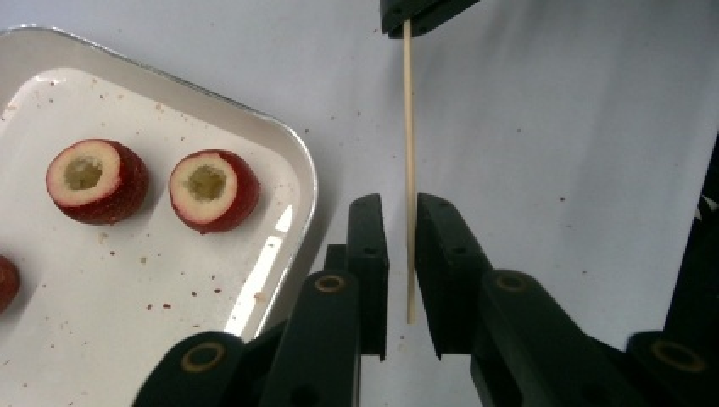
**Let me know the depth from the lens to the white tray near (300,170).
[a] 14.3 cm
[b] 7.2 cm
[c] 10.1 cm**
a

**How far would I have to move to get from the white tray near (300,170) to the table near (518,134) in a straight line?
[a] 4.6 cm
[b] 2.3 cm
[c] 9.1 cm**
c

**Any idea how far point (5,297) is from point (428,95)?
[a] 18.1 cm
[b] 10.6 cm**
a

